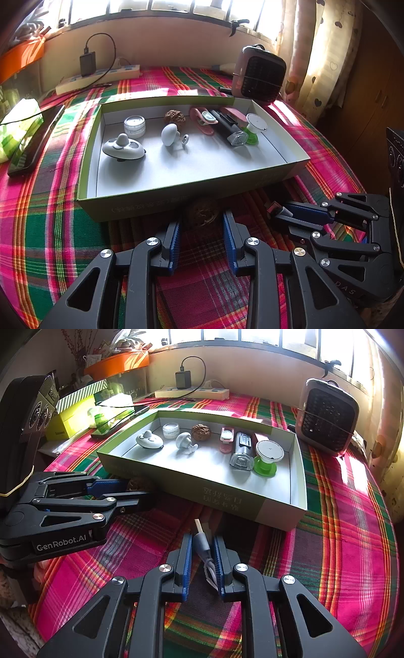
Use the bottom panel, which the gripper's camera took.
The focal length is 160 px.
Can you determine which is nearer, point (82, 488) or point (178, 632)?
point (178, 632)

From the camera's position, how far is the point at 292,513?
10.8 cm

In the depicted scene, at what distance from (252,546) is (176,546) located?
0.213ft

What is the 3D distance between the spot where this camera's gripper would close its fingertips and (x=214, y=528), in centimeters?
1.7

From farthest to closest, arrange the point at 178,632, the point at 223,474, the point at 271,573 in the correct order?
the point at 223,474, the point at 271,573, the point at 178,632

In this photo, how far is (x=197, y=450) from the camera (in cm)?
21.1

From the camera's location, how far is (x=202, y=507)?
0.151 meters

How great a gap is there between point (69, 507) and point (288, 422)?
428 mm

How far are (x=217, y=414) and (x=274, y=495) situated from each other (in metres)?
0.149

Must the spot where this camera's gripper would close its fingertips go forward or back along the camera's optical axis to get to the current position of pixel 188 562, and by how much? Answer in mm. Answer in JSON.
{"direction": "back", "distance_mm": 45}

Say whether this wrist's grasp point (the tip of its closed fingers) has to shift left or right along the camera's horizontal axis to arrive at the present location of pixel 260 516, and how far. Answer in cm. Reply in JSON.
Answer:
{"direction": "right", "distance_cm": 5.1}

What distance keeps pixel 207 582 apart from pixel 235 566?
4.3 cm

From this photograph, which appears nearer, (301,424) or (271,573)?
(271,573)

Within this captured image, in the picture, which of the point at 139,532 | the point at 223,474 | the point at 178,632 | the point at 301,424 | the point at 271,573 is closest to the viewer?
the point at 178,632

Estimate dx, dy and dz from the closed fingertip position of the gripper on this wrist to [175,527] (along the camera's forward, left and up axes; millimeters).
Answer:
(10, 24, 11)

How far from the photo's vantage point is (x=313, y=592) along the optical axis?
89 mm

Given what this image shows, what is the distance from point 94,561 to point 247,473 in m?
0.192

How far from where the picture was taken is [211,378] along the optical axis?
447mm

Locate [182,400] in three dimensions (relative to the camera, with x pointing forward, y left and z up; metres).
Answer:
(0.397, 0.055, 0.291)

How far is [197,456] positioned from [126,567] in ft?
0.518

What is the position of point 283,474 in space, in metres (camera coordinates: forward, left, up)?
(0.175, -0.105, 0.030)

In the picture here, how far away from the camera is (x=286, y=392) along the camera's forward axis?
0.377m

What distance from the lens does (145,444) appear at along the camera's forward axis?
0.199 metres

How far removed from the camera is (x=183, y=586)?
6.8 centimetres

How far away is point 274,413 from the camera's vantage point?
339 millimetres

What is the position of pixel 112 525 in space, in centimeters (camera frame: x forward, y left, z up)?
(14.0, 9.1, -2.8)

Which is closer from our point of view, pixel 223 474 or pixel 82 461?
pixel 223 474
